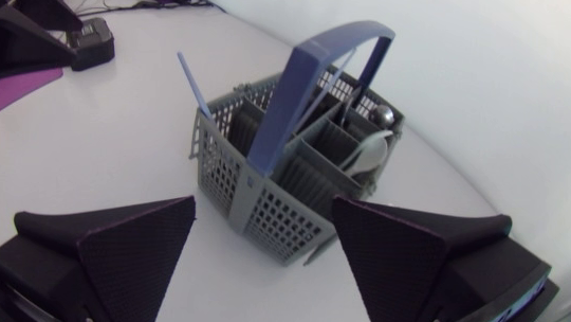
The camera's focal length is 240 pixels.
From where the picture was taken, the pale spoon located at (371, 153) is about 0.226m away.
From where the picture was taken, pixel (208, 151) is about 0.209m away.
From where the picture was taken, pixel (221, 52) is about 0.485m away.
From where the picture was taken, pixel (75, 210) is about 0.191m away.
From where the picture was taken, pixel (462, 49) is about 0.366m away.
